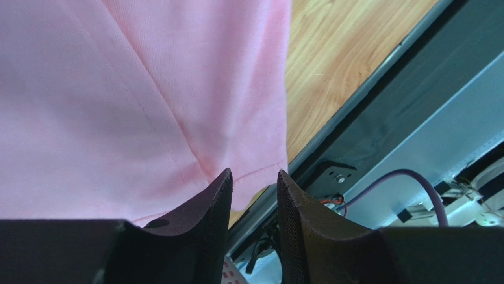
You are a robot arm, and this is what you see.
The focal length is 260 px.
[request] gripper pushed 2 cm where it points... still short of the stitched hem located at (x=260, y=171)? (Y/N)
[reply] Y
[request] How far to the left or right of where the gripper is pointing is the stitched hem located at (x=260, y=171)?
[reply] 0.5 cm right
